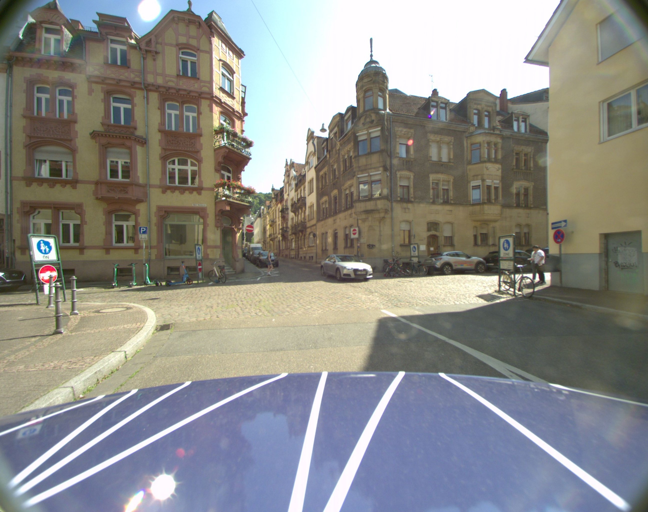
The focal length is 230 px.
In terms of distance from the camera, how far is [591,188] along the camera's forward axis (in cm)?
807

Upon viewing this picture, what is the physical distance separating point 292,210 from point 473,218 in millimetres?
24869

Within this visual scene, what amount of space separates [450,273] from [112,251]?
20437 mm

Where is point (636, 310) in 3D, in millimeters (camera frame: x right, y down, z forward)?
(8047, 1350, 5881)

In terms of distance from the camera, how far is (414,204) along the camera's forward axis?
58.7 ft

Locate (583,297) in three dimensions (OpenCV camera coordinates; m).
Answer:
(8.78, 1.30, 7.73)

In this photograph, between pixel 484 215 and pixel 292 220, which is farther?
pixel 292 220

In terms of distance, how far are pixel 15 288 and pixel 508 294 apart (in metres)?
21.2

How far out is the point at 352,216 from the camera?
1956 cm

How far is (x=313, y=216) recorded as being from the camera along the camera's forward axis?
2921 cm

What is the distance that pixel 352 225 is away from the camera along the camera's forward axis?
64.7 feet

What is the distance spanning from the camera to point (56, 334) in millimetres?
4511

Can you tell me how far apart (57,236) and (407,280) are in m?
19.8

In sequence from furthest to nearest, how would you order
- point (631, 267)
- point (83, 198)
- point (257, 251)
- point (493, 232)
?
point (257, 251) → point (493, 232) → point (83, 198) → point (631, 267)

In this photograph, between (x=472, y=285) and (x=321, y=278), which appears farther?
(x=321, y=278)

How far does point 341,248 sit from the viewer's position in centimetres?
2160

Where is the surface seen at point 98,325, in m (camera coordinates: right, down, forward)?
(-5.03, 1.48, 5.05)

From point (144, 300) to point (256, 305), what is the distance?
4.72 metres

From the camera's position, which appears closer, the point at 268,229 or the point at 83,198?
the point at 83,198

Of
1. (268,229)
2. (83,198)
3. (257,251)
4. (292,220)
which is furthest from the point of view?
(268,229)

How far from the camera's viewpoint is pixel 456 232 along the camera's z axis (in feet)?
61.8

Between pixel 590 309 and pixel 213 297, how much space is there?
11.8 meters

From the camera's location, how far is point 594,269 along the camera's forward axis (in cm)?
804
